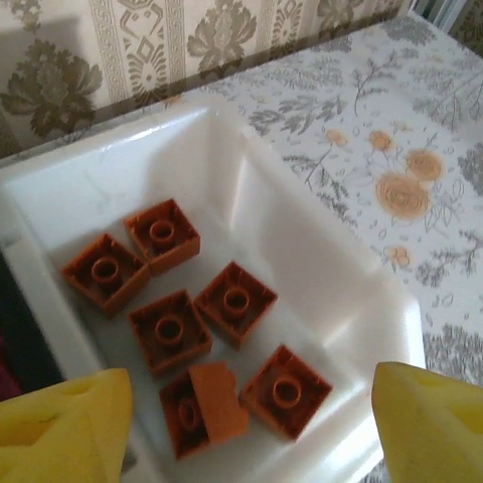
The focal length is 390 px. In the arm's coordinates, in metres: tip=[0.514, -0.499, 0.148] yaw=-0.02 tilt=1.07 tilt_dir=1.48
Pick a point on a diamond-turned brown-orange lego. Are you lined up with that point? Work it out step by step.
Diamond-turned brown-orange lego: pixel (287, 391)
Going straight down, the gripper lands at: (227, 439)
Error right in the picture ≈ 0.029 m
Error up in the picture ≈ 0.022 m
Picture right, in the arm's axes = (cos(yaw), sin(yaw)) = (cos(-0.02), sin(-0.02)) = (1.000, -0.020)
Picture up, in the arm's axes = (-sin(yaw), cos(yaw)) = (0.020, 1.000)
Move = error right * picture right + error up * picture up = 0.029 * (1.000, -0.020) + 0.022 * (0.020, 1.000) = (0.029, 0.021) m
New position = tip + move = (0.514, -0.499) + (0.029, 0.021) = (0.543, -0.478) m
Distance to move = sqrt(0.029^2 + 0.021^2) = 0.036 m
Lined up (within 0.02 m)? 0.036 >= 0.02, so no
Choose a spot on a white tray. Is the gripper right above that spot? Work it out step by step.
White tray: pixel (343, 314)
Going straight down, the gripper lands at: (227, 439)
Error right in the picture ≈ 0.051 m
Error up in the picture ≈ 0.049 m
Picture right, in the arm's axes = (cos(yaw), sin(yaw)) = (cos(-0.02), sin(-0.02)) = (1.000, -0.020)
Picture up, in the arm's axes = (-sin(yaw), cos(yaw)) = (0.020, 1.000)
Move = error right * picture right + error up * picture up = 0.051 * (1.000, -0.020) + 0.049 * (0.020, 1.000) = (0.052, 0.048) m
New position = tip + move = (0.514, -0.499) + (0.052, 0.048) = (0.566, -0.451) m
Distance to move = sqrt(0.052^2 + 0.048^2) = 0.071 m
Lined up (within 0.02 m)? 0.071 >= 0.02, so no
